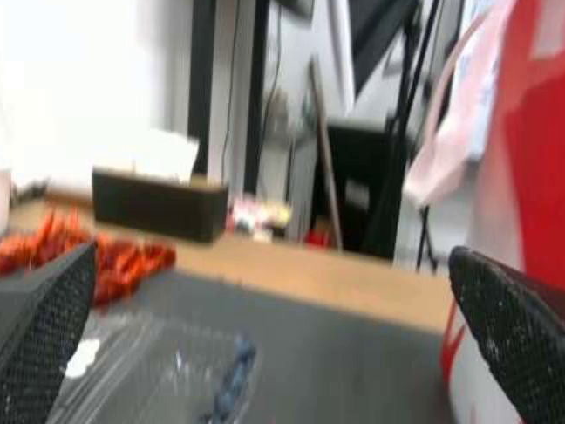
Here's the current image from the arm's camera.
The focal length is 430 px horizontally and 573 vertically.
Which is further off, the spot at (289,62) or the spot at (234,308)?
The spot at (289,62)
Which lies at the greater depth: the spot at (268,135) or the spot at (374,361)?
The spot at (268,135)
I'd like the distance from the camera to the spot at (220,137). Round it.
1.1m
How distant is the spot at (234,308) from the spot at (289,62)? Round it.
2.4m
